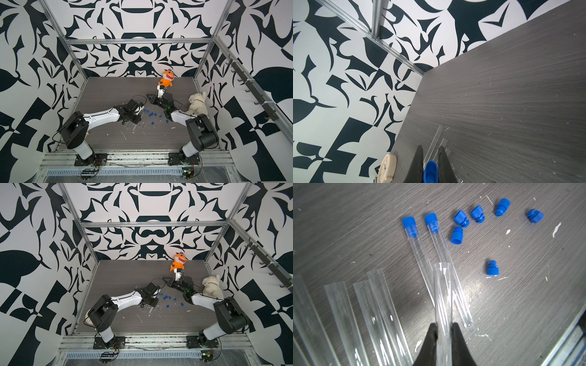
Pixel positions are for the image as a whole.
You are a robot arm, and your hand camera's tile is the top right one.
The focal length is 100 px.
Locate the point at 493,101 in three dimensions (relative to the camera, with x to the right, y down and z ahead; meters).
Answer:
(0.154, 0.022, 0.266)

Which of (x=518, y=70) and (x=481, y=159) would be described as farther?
(x=518, y=70)

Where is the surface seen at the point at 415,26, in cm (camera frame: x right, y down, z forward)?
(-9.5, -31.3, 52.0)

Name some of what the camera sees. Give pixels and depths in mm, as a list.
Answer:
- blue stopper (430, 171): 64 mm
- small cream clock (386, 169): 489 mm

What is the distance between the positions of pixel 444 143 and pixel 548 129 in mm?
243

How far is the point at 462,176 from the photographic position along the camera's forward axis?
0.24m

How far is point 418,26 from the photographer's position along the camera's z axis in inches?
20.21

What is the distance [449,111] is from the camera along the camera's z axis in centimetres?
38.6

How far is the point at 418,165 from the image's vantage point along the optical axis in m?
0.07

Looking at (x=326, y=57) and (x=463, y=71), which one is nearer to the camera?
(x=463, y=71)

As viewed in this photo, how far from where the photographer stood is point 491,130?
9.37 inches

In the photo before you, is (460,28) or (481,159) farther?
(460,28)

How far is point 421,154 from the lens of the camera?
7.8cm

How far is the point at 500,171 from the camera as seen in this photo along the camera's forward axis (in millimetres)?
193

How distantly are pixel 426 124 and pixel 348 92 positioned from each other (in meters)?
0.50

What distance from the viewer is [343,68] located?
23.31 inches

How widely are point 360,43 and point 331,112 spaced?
411mm

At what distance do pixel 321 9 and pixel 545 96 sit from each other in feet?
3.28
